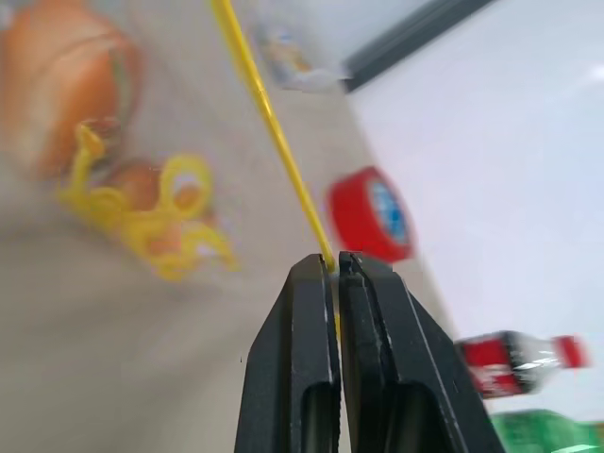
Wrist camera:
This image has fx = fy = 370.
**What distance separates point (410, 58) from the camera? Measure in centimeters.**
71.4

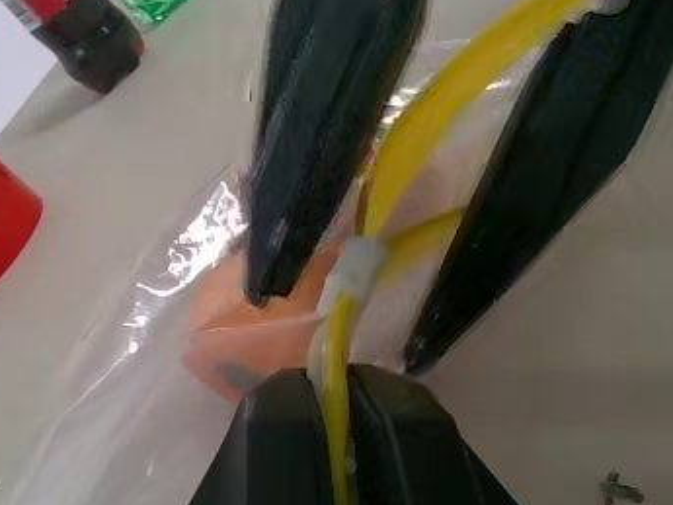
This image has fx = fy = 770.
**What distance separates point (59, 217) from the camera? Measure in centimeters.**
46.6

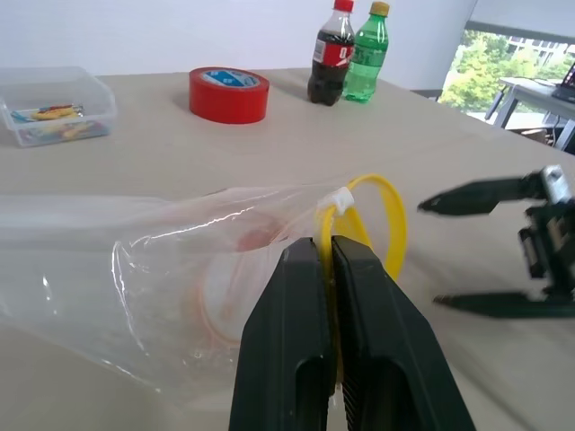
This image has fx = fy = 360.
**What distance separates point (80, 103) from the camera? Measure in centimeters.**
42.5

